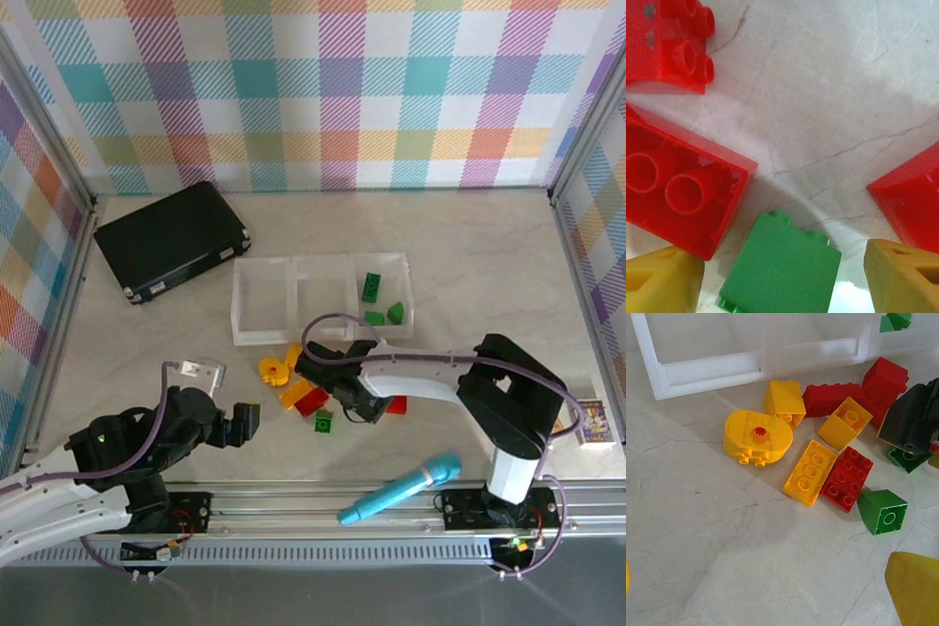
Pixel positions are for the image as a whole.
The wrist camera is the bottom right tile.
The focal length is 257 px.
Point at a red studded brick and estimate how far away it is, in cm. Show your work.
Position in the image: (847, 478)
Endpoints: (830, 470), (862, 487)
Size in the image = √((862 - 830)² + (487 - 470)²) = 36 px
Physical size ≈ 3.4 cm
Distance = focal length × physical size / size in the image = 257 × 3.4 / 36 = 24.3 cm
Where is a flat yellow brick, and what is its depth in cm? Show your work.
Position in the image: (810, 473)
Endpoints: (795, 464), (824, 481)
Size in the image = √((824 - 795)² + (481 - 464)²) = 34 px
Physical size ≈ 3.2 cm
Distance = focal length × physical size / size in the image = 257 × 3.2 / 34 = 24.2 cm
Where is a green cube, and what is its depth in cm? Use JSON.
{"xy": [883, 510], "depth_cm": 23.7}
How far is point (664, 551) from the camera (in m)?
0.210
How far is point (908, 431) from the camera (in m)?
0.220
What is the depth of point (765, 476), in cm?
25.2
